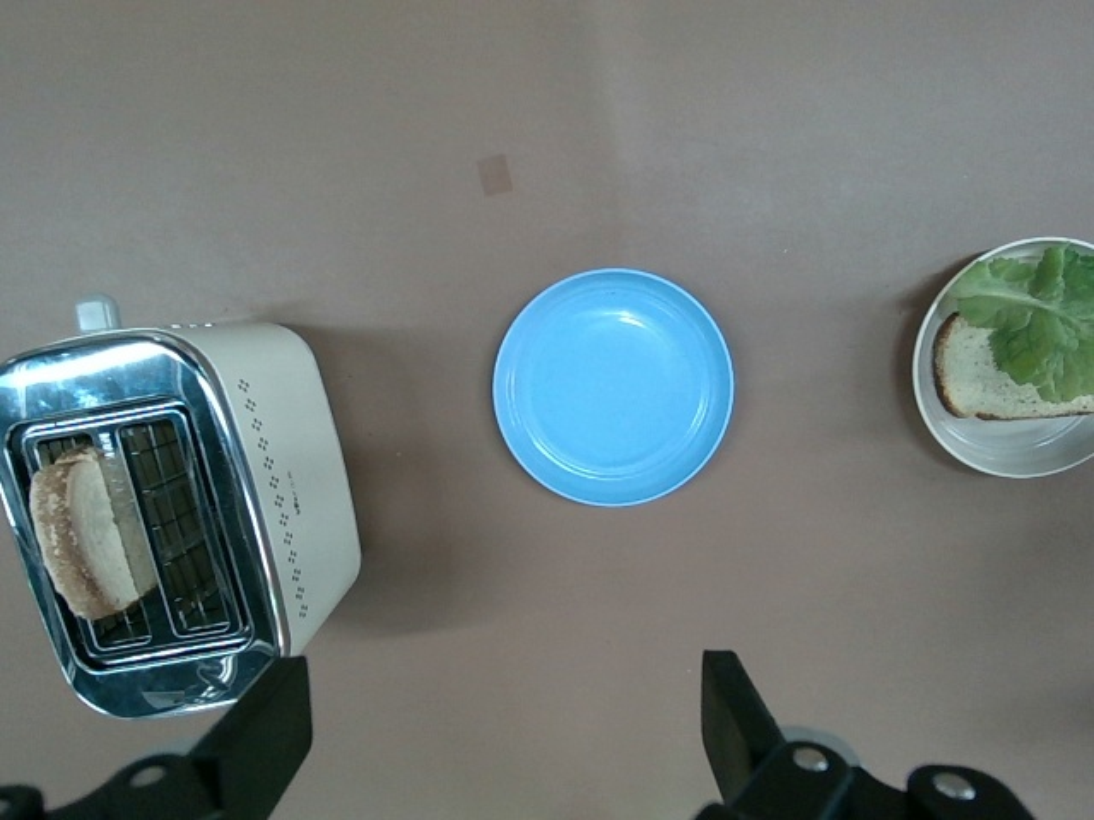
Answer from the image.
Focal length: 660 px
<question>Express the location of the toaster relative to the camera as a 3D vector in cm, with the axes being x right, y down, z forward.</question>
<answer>(-20.8, 0.1, 39.7)</answer>
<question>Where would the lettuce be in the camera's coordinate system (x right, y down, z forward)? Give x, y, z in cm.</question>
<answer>(38.6, -8.9, 52.5)</answer>
